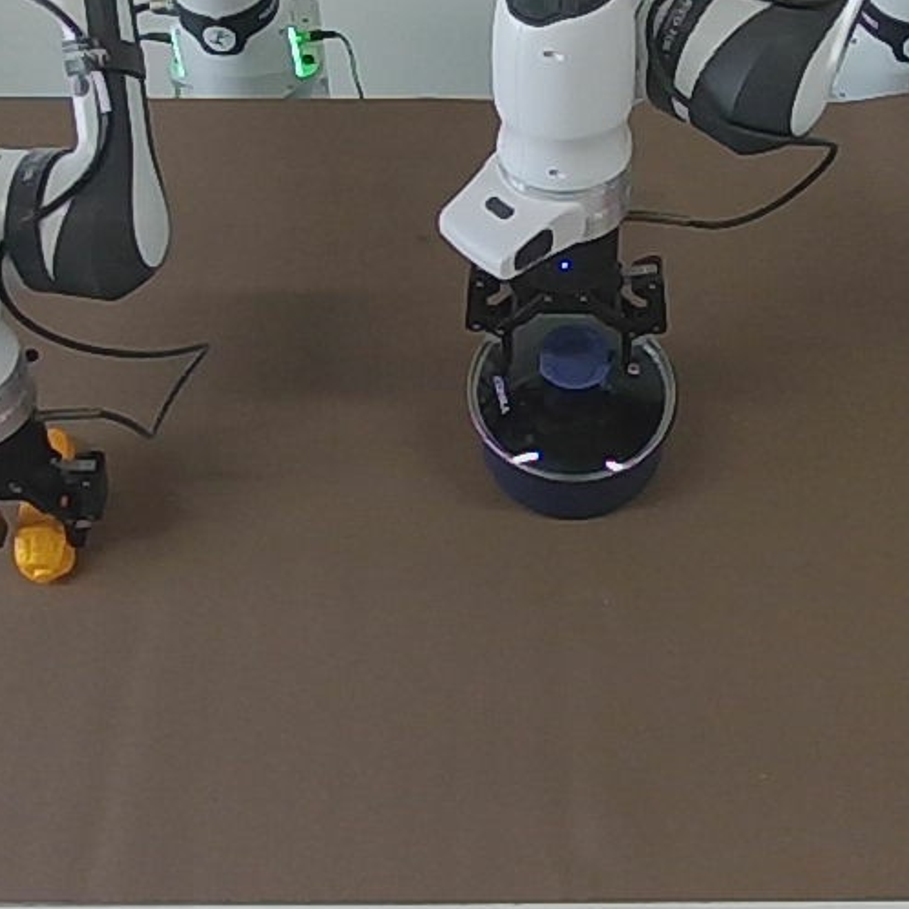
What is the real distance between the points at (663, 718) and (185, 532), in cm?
41.8
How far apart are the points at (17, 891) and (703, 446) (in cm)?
61.7
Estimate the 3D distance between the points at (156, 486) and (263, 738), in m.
0.24
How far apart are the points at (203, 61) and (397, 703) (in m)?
0.82
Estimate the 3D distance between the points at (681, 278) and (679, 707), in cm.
41.4
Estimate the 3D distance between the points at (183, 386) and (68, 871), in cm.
39.7
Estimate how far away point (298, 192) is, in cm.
116.5
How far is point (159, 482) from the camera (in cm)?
96.3
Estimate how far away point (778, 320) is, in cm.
107.2
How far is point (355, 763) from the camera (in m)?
0.83
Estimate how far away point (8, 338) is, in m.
0.75
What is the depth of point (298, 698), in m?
0.86
